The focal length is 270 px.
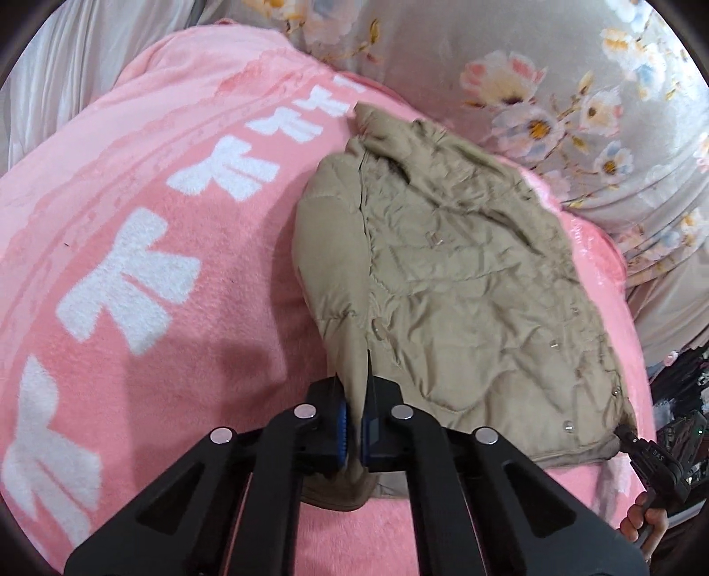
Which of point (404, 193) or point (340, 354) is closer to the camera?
point (340, 354)

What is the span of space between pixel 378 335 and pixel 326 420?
0.09 meters

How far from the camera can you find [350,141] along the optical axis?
0.991 feet

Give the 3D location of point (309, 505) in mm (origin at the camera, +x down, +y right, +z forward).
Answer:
(115, -24, 109)

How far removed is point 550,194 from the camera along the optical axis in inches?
25.60

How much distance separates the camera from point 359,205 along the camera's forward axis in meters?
0.22

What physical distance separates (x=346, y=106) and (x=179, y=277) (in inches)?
18.21

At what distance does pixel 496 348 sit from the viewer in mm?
191

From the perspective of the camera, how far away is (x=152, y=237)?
162mm

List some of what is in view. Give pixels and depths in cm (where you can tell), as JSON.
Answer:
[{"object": "tan jacket", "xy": [465, 284], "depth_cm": 22.9}, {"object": "pink blanket", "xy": [155, 213], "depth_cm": 17.4}, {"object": "floral sheet", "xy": [576, 89]}]

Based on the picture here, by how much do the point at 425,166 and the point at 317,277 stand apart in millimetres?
263

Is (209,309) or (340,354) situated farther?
(209,309)

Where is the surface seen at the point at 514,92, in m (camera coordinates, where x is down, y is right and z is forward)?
(-0.462, 0.379, 0.434)

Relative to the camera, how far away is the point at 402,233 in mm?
235

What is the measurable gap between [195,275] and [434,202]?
24.9 cm

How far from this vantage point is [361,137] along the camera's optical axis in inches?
12.46

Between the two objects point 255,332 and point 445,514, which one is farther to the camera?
point 255,332

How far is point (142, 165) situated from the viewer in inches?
7.71
